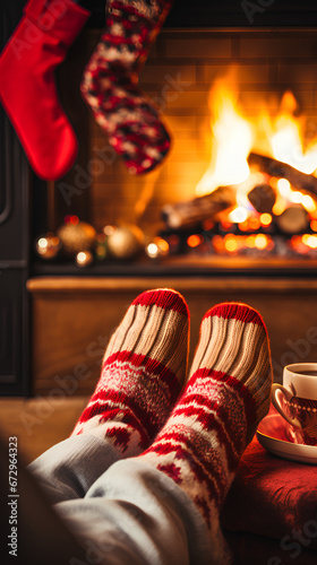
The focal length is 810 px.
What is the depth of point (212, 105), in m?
1.96
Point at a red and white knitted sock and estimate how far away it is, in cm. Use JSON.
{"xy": [217, 409], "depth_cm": 98.5}
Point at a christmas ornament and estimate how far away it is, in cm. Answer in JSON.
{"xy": [76, 236], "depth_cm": 179.6}
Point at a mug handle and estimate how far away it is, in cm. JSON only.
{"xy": [279, 402], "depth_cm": 97.0}
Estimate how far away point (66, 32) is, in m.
1.74
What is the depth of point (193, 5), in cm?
172.7
